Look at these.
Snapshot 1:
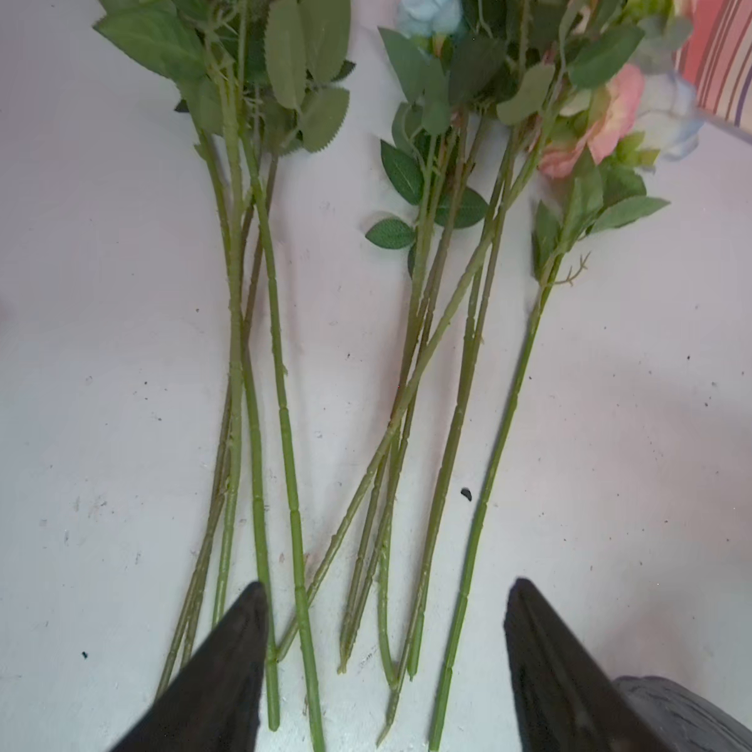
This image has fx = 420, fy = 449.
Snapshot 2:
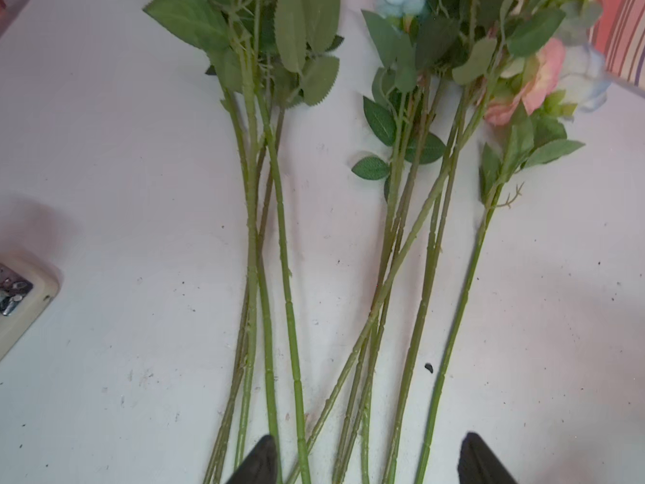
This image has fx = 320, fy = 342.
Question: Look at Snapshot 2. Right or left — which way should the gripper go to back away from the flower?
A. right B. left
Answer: B

